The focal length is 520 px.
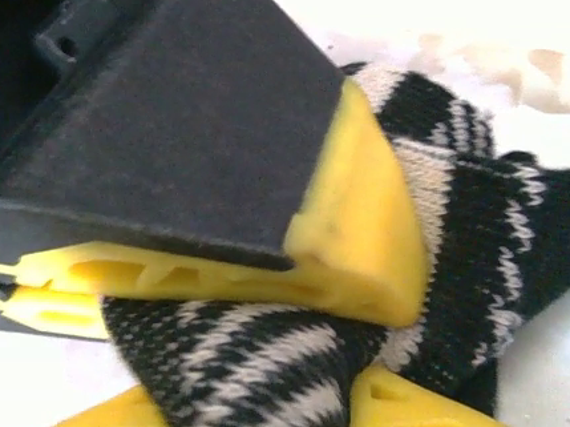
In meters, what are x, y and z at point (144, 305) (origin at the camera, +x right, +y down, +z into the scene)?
(-0.021, 0.014, 0.076)

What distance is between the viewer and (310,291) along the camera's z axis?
7.6 cm

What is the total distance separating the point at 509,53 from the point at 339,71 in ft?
0.28

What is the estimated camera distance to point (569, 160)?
124 mm

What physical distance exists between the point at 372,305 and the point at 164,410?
0.04m

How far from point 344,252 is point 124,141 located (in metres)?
0.03

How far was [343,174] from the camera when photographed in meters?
0.08

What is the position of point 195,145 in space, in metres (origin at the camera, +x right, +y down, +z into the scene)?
(-0.012, -0.009, 0.067)

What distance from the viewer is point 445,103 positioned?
4.33 inches

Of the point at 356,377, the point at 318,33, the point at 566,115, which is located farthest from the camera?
the point at 318,33

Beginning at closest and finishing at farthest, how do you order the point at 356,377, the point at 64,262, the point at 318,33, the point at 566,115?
the point at 64,262
the point at 356,377
the point at 566,115
the point at 318,33

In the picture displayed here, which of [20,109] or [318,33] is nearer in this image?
[20,109]

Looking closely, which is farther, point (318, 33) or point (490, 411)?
point (318, 33)

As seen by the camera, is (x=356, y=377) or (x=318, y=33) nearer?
(x=356, y=377)

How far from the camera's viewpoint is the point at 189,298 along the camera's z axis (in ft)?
0.25

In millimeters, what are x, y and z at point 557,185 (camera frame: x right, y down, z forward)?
(52, -5, 102)

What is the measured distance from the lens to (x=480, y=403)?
9.6 cm

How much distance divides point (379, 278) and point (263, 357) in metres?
0.02

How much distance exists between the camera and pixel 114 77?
64mm

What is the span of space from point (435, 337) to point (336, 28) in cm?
13.5

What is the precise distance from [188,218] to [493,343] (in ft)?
0.20

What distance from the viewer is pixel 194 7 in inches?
2.94

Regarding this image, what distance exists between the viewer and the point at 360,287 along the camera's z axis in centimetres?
7.8
